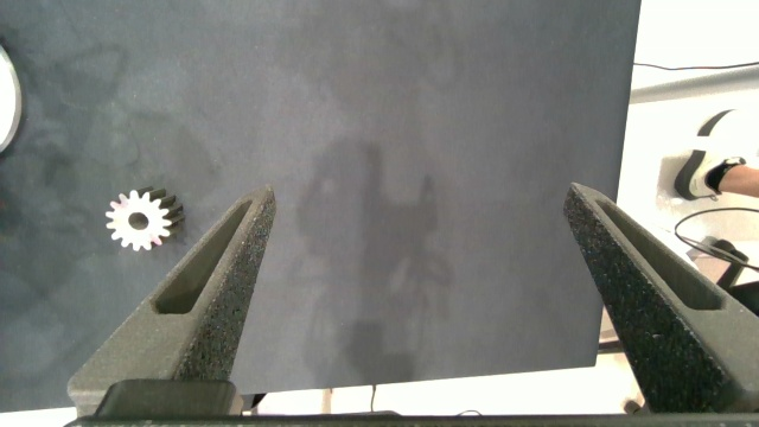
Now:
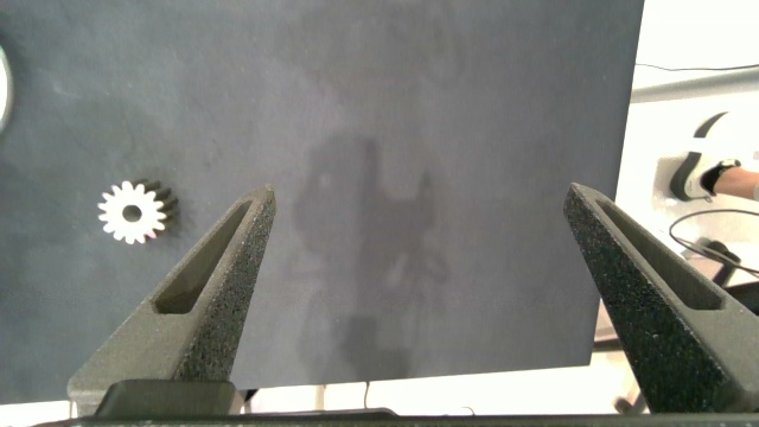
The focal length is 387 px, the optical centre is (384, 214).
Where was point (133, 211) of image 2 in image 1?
[139, 219]
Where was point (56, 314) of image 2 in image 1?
[65, 322]
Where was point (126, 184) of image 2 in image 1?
[133, 193]
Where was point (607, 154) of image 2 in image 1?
[608, 155]
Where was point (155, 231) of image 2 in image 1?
[161, 238]
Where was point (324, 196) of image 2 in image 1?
[327, 201]
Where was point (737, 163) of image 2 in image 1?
[741, 160]
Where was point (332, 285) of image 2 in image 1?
[336, 289]
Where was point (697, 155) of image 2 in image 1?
[702, 154]
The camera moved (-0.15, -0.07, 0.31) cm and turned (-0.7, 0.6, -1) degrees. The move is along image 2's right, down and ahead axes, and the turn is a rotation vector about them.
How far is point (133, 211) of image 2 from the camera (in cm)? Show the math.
Same point in image 1: (139, 219)
Lens distortion: small
Without the rotation = (139, 219) rotated by (0.7, -0.6, 1) degrees = (133, 210)
Shift in y = 210 - 211 = -1 px, too small to triangulate
Depth by eye ≈ 31.4 cm
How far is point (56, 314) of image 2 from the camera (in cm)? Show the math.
Same point in image 1: (65, 322)
Lens distortion: small
Without the rotation = (65, 322) rotated by (0.7, -0.6, 1) degrees = (57, 312)
Shift in y = 312 - 314 = -2 px, too small to triangulate
Depth by eye ≈ 34.4 cm
